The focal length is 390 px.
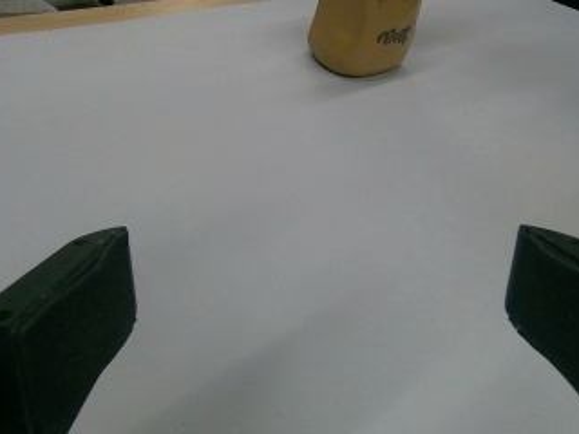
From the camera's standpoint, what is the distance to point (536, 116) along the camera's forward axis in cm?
30.6

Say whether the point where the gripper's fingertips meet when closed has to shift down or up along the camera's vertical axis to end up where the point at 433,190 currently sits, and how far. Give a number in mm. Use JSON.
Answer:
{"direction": "up", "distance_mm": 23}

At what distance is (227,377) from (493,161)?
0.705 ft

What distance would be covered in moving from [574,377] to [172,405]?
11.6 cm

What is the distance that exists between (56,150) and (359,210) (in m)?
0.172

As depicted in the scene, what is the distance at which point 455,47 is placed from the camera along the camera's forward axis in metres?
0.383

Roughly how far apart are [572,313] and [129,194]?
7.37 inches

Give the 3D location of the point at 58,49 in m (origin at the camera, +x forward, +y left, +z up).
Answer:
(0.296, 0.178, 0.129)

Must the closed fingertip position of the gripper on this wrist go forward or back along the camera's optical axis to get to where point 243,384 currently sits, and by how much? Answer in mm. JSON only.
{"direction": "forward", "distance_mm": 27}

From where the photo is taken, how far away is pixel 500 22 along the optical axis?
44.9 cm

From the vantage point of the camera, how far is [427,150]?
25.8 cm

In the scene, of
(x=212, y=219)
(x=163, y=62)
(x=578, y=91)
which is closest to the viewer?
(x=212, y=219)

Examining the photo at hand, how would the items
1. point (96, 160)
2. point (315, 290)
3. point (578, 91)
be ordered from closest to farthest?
point (315, 290)
point (96, 160)
point (578, 91)

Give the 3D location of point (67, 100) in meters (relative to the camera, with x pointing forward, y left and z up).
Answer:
(0.252, 0.145, 0.076)

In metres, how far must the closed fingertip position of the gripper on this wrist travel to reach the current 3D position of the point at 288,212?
0.091

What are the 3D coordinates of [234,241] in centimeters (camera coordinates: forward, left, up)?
(18.7, 2.6, -1.2)

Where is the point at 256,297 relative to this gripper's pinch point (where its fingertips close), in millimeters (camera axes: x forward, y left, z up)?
(53, 21, -27)

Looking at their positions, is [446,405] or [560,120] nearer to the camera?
[446,405]

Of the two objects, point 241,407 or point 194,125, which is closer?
point 241,407

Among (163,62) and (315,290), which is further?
(163,62)

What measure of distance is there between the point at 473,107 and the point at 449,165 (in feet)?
0.286

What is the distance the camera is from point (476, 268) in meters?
0.192

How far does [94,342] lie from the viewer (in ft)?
0.236

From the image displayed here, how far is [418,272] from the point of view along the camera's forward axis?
0.613 ft

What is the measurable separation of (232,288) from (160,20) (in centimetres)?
29.5

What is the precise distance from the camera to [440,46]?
1.260 ft

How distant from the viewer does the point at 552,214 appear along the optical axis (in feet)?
0.748
